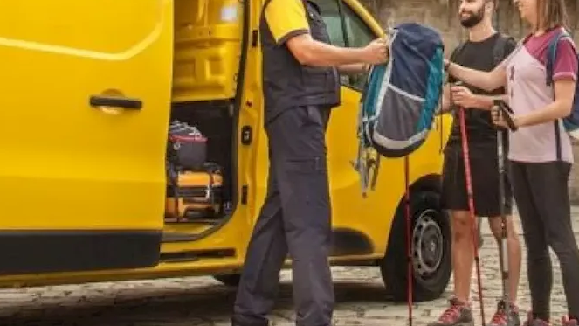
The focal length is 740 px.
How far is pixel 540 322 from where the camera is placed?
4290 mm

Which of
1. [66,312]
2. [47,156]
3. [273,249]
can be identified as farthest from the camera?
[66,312]

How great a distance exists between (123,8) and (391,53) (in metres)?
1.48

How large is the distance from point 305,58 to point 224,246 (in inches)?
57.1

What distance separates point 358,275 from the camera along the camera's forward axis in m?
8.20

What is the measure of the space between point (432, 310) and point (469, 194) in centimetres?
151

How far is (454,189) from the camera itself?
4999 millimetres

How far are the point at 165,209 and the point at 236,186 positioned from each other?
1.59ft

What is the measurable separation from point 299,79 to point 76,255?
1506 mm

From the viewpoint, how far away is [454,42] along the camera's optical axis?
83.9ft

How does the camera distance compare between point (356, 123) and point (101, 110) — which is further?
point (356, 123)

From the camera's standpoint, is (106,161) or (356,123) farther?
(356,123)

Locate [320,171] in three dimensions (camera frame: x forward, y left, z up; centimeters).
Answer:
(403, -16, -4)

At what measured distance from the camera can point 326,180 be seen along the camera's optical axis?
4.09m

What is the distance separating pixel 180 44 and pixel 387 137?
1947mm

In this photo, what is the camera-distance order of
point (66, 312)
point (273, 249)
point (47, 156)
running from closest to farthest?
point (47, 156), point (273, 249), point (66, 312)

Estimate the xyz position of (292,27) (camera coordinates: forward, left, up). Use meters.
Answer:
(3.91, -0.01, 0.72)

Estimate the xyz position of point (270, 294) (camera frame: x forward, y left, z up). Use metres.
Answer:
(4.18, 0.11, -0.73)

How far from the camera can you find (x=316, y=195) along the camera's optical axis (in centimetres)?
403

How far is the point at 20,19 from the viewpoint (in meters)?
3.47

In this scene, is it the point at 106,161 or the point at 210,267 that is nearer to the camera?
the point at 106,161

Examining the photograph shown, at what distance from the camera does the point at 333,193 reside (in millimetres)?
5263

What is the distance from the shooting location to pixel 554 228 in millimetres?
4136
